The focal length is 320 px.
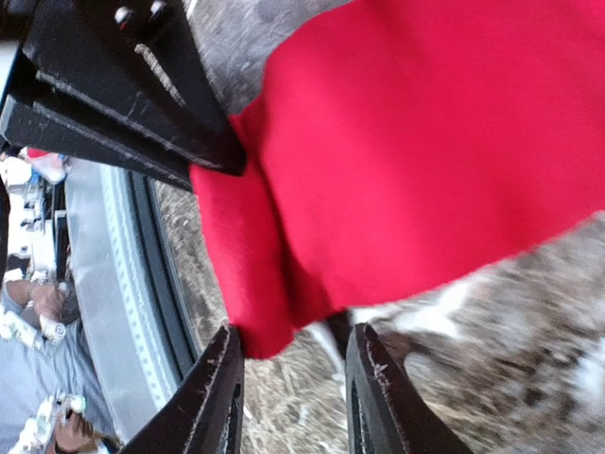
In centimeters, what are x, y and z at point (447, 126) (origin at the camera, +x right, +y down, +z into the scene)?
(3.4, -2.2, 6.3)

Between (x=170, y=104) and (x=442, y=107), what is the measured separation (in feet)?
0.228

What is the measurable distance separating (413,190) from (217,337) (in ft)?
0.184

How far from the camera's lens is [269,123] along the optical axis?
100 mm

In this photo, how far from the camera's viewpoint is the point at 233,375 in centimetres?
6.9

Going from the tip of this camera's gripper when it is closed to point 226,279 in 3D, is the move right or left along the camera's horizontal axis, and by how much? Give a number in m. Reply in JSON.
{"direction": "left", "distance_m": 0.021}

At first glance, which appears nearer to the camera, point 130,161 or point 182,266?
point 130,161

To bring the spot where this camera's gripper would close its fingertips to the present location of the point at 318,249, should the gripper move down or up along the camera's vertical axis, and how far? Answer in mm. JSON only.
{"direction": "up", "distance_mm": 24}

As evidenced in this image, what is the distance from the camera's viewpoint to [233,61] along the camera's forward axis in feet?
0.416

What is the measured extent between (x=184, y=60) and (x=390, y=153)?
0.076 metres

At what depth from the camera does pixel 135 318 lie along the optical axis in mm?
240

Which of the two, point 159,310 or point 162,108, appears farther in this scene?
point 159,310

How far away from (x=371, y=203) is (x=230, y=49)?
0.100 m

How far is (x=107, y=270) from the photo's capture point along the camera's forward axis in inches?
11.74

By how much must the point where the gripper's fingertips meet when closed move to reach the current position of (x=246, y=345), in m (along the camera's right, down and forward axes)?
(-0.015, 0.004, 0.008)

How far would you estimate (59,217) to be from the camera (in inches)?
23.45

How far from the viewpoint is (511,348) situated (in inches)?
2.37

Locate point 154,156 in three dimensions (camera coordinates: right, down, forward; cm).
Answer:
(-4.2, -2.2, 9.1)

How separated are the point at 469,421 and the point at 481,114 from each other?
0.076 metres

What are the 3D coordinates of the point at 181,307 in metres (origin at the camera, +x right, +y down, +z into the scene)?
(-0.066, 0.047, 0.179)

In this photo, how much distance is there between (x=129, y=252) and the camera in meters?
0.234

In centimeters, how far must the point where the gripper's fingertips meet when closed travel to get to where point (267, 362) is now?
5.2

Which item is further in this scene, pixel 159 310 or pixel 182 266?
pixel 159 310

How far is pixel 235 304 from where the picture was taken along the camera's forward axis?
3.64 inches

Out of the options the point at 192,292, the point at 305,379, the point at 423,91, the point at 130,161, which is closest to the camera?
the point at 423,91

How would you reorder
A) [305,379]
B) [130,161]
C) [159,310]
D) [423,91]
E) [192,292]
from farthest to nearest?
1. [159,310]
2. [192,292]
3. [305,379]
4. [130,161]
5. [423,91]

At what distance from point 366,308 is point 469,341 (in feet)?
0.103
